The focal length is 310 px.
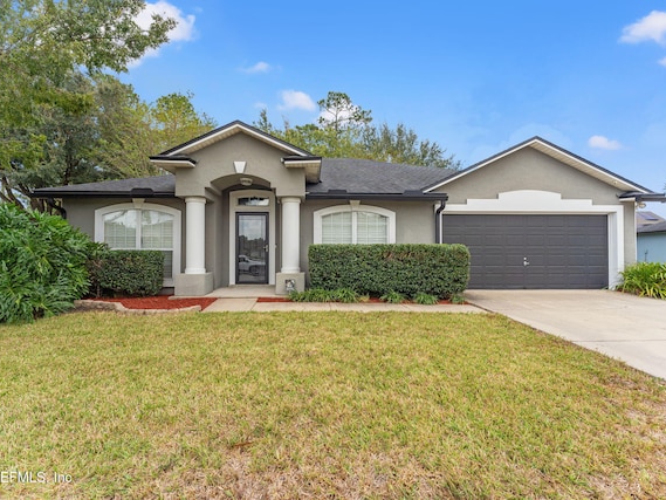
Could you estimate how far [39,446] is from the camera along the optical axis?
2.13 metres

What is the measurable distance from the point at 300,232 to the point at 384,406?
7.38m

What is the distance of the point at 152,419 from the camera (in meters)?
2.50

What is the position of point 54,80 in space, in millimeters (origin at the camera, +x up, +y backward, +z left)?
(4790, -8312, 7864)

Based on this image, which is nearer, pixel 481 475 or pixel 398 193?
pixel 481 475

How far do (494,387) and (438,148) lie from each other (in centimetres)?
2639

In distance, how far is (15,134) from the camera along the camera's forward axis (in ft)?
51.5

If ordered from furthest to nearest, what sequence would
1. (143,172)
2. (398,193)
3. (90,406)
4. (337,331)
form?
1. (143,172)
2. (398,193)
3. (337,331)
4. (90,406)

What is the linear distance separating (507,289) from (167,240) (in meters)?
10.9

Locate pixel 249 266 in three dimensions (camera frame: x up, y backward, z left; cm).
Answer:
(-55, -1034, 284)

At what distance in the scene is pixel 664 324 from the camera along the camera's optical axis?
6.01 meters

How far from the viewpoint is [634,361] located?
13.6 feet

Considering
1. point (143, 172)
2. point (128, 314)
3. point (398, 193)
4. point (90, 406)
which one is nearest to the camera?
point (90, 406)

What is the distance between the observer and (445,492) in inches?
75.0

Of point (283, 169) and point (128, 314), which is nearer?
point (128, 314)

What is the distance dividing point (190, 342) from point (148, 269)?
15.7ft

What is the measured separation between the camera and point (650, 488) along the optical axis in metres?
2.00

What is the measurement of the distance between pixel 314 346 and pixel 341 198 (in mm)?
5819

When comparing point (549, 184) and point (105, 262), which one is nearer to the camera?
point (105, 262)

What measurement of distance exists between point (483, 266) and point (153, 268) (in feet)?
32.9

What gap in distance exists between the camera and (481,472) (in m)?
2.06

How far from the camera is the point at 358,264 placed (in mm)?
8078

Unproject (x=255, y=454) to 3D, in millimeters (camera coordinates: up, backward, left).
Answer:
(-1429, -2137, 545)
